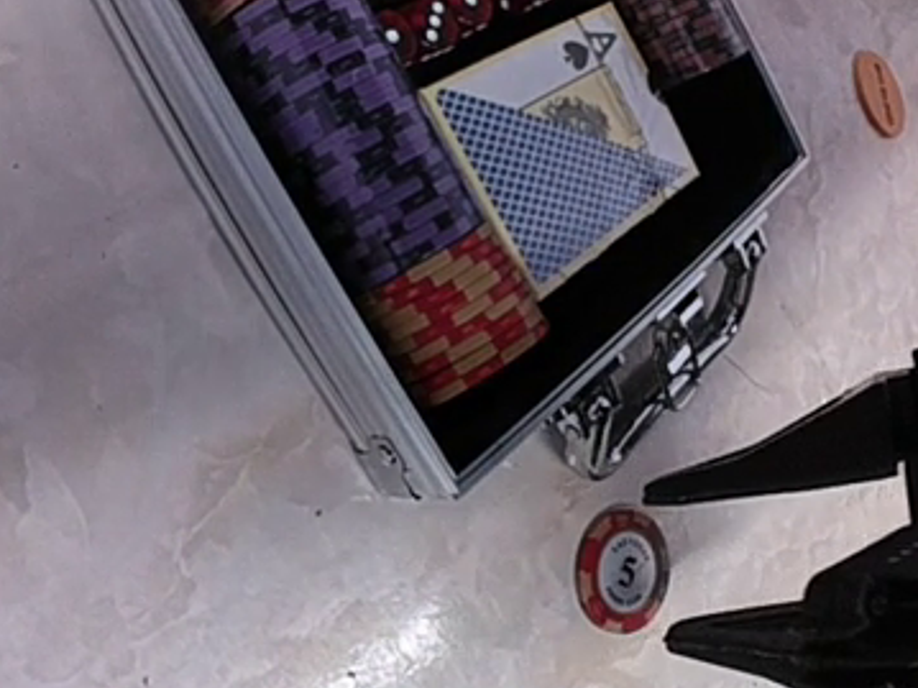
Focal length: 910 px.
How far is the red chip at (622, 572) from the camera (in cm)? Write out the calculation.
True span ≈ 4.0 cm
Opposite edges: (622, 507), (622, 633)
Apparent span = 633 - 507 = 126 px
Depth = focal length * true span / apparent span = 910 * 4.0 / 126 = 28.9 cm
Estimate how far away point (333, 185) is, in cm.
19.5
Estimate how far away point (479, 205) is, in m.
0.213
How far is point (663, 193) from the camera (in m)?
0.280
